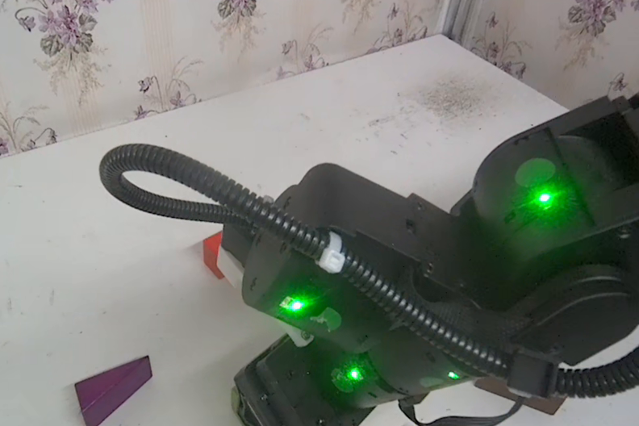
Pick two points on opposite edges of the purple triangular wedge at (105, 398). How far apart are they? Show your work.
Real size: about 5.6 cm
Edge pixels: (79, 408), (147, 382)
Size in pixels = sqrt((147 - 79)^2 + (408 - 382)^2) = 73 px
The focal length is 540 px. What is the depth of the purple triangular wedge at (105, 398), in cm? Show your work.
Depth = focal length * real size / size in pixels = 540 * 5.6 / 73 = 41.4 cm
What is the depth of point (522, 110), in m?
0.775
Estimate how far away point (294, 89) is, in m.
0.781
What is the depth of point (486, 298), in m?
0.222
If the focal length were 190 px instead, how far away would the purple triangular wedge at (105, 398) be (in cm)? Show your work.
Depth = focal length * real size / size in pixels = 190 * 5.6 / 73 = 14.6 cm
